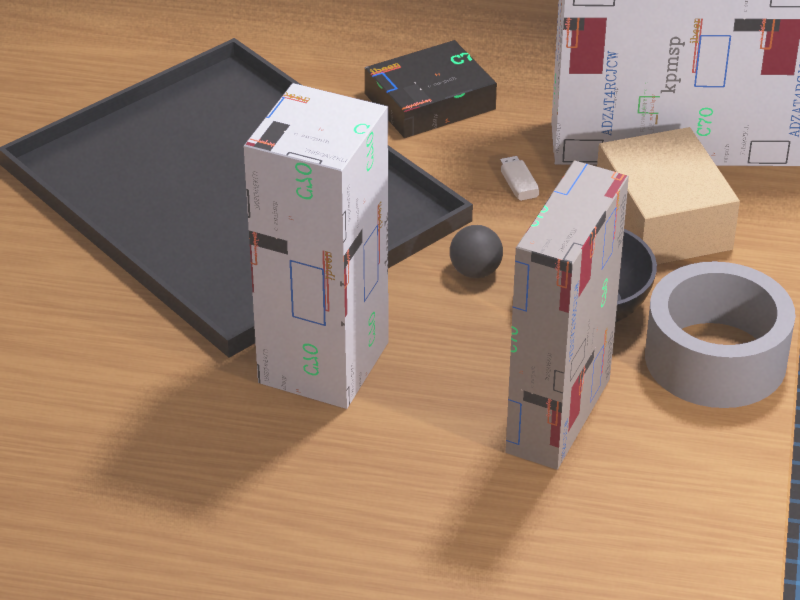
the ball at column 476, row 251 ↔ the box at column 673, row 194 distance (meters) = 0.16
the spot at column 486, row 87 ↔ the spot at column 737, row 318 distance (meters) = 0.31
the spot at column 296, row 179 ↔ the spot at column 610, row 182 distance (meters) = 0.20
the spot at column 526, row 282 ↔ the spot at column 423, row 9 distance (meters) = 0.57
